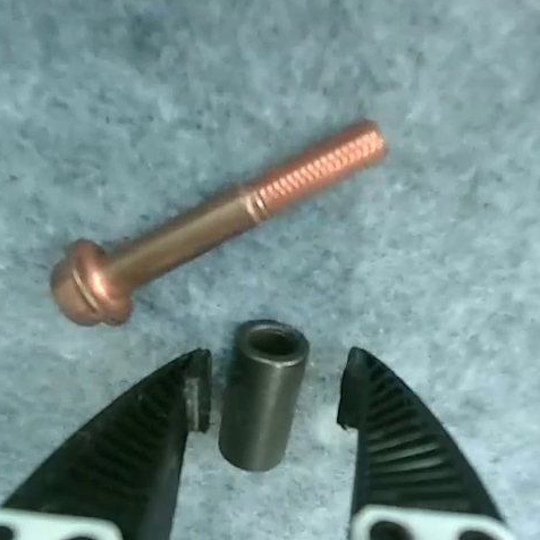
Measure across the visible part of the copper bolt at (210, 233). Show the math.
Actual span ≈ 7.0 cm
Edge pixels: (55, 301), (366, 167)
Apparent span = sqrt((366 - 55)^2 + (301 - 167)^2) = 339 px
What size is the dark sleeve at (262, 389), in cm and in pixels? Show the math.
Actual span ≈ 3.6 cm
Edge pixels: (246, 470), (276, 321)
Apparent span = sqrt((276 - 246)^2 + (470 - 321)^2) = 152 px
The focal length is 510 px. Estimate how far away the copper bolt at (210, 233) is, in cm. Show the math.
Depth = focal length * actual span / apparent span = 510 * 7.0 / 339 = 10.5 cm
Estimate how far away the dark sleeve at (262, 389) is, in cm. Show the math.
Depth = focal length * actual span / apparent span = 510 * 3.6 / 152 = 12.1 cm
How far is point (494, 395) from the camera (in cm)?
13.3
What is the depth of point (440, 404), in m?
0.134
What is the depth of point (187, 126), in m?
0.104
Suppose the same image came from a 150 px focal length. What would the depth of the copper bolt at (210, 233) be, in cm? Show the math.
Depth = focal length * actual span / apparent span = 150 * 7.0 / 339 = 3.1 cm
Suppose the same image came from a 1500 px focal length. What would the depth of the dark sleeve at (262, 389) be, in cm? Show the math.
Depth = focal length * actual span / apparent span = 1500 * 3.6 / 152 = 35.5 cm
